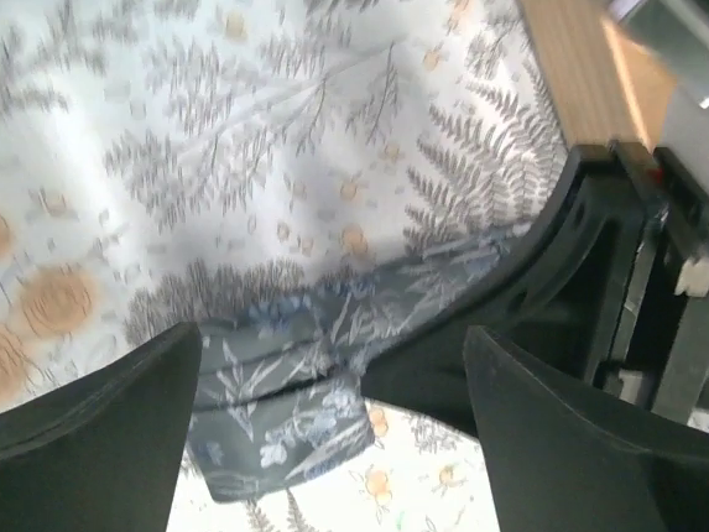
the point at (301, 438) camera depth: 23.4 cm.
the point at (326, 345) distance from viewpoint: 24.2 cm.
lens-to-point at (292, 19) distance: 26.6 cm.
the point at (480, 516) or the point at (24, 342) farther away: The point at (480, 516).
